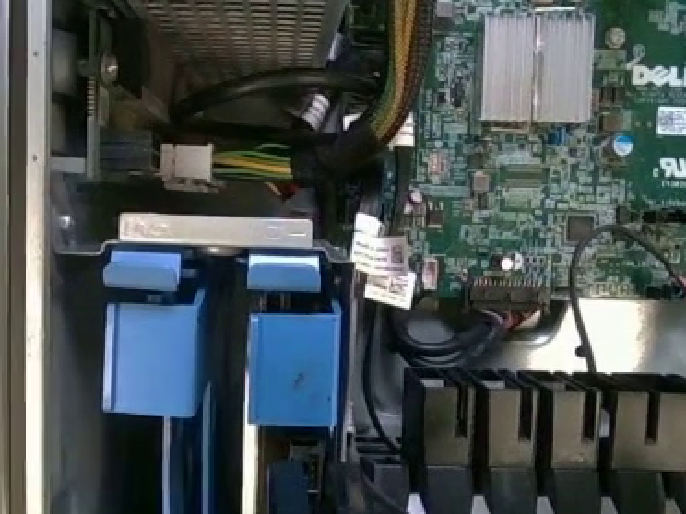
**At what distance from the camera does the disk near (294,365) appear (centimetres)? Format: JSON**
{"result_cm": 16.9}

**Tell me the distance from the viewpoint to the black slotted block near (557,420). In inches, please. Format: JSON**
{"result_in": 9.5}

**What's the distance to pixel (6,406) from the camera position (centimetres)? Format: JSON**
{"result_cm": 32.2}

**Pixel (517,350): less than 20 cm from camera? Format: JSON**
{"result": false}

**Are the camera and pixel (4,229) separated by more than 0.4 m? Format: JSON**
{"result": false}

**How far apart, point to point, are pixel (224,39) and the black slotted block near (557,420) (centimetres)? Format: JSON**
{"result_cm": 15.9}

